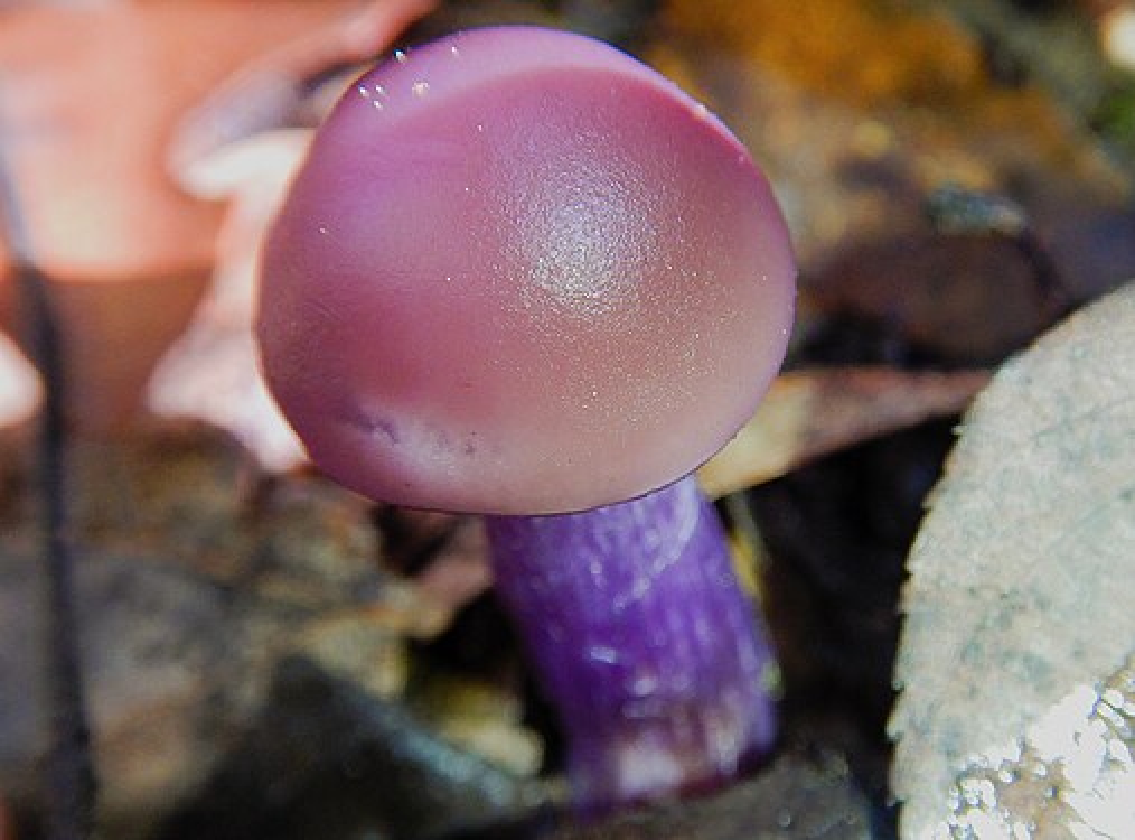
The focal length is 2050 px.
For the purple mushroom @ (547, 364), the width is 29 mm.
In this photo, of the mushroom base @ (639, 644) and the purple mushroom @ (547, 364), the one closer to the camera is the purple mushroom.
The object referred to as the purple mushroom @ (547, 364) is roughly 45 mm long.
